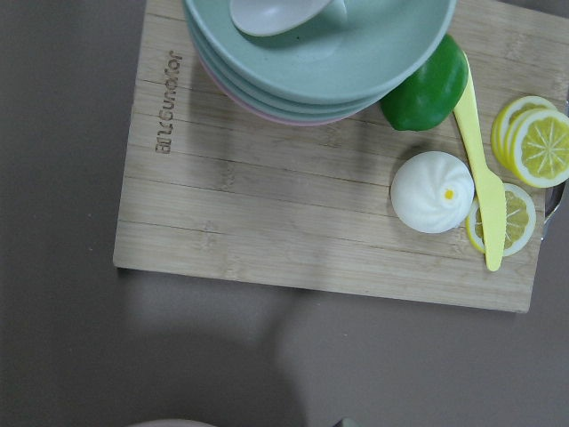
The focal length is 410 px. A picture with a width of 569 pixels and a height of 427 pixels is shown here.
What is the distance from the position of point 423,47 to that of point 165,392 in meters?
0.298

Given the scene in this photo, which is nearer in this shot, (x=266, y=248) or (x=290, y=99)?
(x=290, y=99)

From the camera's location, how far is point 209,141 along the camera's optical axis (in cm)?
29.3

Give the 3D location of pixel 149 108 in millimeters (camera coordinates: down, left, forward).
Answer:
(-72, 94, 286)

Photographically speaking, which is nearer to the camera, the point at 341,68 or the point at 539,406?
the point at 341,68

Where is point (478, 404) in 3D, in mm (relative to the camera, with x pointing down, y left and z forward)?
(167, -168, 357)

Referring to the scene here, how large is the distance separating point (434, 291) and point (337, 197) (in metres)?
0.110

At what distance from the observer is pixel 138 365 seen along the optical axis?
0.315 metres

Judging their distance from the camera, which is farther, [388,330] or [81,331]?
[388,330]

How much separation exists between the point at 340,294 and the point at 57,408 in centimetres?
23.3

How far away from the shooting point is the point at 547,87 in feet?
1.084

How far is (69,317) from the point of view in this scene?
1.002ft

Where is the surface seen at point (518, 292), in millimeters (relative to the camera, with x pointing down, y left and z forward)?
(66, -193, 339)

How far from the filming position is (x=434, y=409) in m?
0.352

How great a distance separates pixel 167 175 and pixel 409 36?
7.07 inches

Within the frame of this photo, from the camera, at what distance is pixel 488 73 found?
1.059ft

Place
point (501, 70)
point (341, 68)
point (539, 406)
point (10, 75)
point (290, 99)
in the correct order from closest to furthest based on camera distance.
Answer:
point (290, 99) → point (341, 68) → point (10, 75) → point (501, 70) → point (539, 406)

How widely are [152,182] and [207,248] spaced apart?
6.1cm

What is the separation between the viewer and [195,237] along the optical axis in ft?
0.976

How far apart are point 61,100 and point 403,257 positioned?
278 millimetres

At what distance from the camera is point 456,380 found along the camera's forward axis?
35.2cm

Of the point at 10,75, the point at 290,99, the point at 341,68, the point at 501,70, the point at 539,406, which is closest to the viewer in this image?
the point at 290,99

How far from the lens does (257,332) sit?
1.067ft
